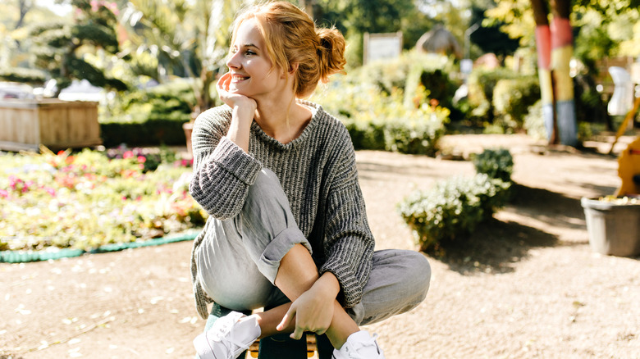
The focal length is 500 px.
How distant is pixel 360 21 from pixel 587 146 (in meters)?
23.1

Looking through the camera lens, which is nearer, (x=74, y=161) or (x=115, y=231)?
(x=115, y=231)

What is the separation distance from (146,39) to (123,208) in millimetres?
5859

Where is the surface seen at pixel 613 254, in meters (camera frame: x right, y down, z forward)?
(2.41, 0.62, 4.09)

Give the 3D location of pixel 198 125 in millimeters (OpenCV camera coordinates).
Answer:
(-469, -207, 1914)

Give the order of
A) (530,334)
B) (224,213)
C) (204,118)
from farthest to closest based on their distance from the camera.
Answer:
(530,334) → (204,118) → (224,213)

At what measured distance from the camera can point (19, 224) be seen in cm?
437

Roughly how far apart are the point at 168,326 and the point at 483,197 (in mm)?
3046

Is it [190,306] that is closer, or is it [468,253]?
[190,306]

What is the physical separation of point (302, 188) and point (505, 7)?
34.5 ft

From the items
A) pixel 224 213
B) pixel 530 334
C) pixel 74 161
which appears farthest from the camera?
pixel 74 161

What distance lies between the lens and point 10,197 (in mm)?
5125

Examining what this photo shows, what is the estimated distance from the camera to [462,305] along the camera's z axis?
3164 mm

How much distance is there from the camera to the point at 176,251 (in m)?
4.01

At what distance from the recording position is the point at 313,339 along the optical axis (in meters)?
1.86

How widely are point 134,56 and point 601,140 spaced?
34.4ft

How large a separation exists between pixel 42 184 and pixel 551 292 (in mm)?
5363

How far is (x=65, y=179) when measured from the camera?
5.70 metres

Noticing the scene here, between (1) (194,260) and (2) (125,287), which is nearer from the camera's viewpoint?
(1) (194,260)

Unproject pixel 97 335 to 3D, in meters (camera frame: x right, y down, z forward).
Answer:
(-1.15, 0.81, 2.58)

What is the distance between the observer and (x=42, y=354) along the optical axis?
238 cm

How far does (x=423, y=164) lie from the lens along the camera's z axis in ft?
26.2

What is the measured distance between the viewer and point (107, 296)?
3.09 metres
